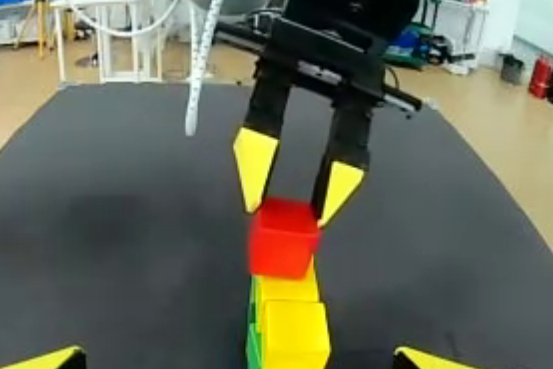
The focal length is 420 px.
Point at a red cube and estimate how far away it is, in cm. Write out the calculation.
Pixel: (282, 236)
Opposite edges: (280, 279), (286, 199)
Size in pixels = √((286 − 280)² + (279 − 199)²) = 80 px
True size ≈ 4.3 cm
Distance from the camera = focal length × true size / size in pixels = 420 × 4.3 / 80 = 22.6 cm
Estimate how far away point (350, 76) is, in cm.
23.1
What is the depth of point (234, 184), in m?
0.46
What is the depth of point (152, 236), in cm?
37.9
